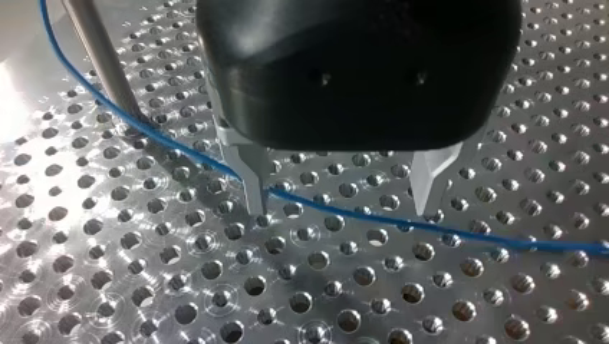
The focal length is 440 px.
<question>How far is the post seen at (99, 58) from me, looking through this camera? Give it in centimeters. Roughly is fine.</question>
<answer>19 centimeters</answer>
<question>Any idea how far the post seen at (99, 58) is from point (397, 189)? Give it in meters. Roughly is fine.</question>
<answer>0.15 meters</answer>
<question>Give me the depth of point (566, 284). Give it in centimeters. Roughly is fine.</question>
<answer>18 centimeters</answer>
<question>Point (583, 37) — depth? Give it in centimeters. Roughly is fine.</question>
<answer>28 centimeters</answer>
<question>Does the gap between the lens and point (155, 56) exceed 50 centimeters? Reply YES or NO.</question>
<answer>NO</answer>
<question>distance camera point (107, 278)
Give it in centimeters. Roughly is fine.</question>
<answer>18 centimeters</answer>
